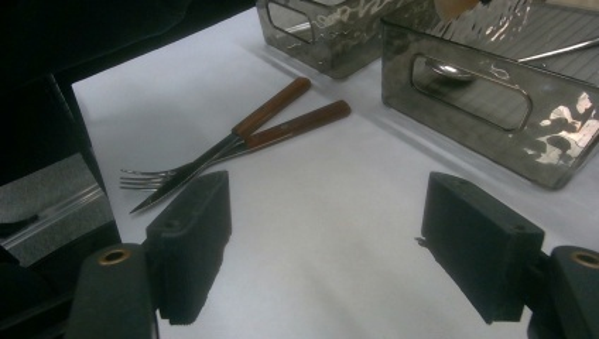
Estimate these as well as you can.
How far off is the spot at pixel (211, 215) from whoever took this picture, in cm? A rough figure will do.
8
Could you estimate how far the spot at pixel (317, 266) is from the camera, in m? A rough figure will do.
0.19
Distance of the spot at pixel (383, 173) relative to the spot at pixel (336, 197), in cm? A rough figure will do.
4
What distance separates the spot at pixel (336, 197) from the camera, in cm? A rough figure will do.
22
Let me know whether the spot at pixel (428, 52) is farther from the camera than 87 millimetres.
Yes
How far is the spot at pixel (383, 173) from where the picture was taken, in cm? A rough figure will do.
23
